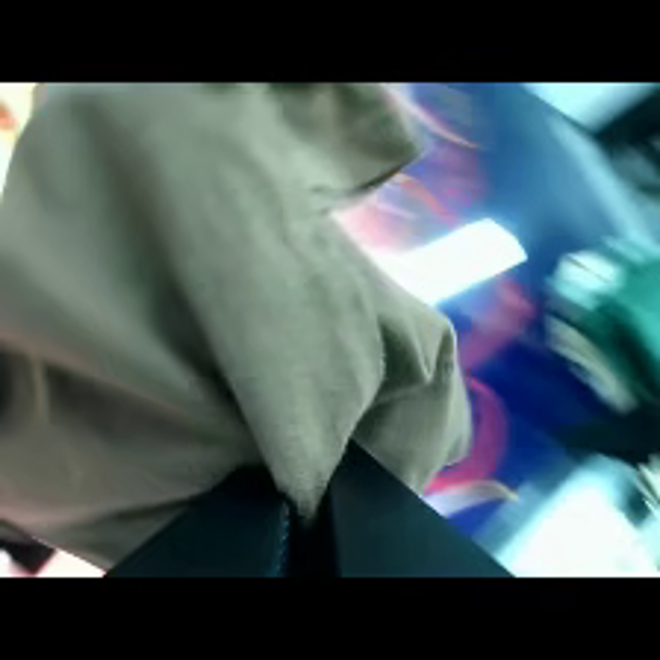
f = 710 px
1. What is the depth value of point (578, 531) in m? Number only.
0.763
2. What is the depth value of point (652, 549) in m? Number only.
0.795
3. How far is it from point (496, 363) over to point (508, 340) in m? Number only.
0.042
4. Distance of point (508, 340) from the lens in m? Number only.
0.829
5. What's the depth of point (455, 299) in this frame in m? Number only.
0.810
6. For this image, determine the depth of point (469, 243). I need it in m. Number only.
0.862
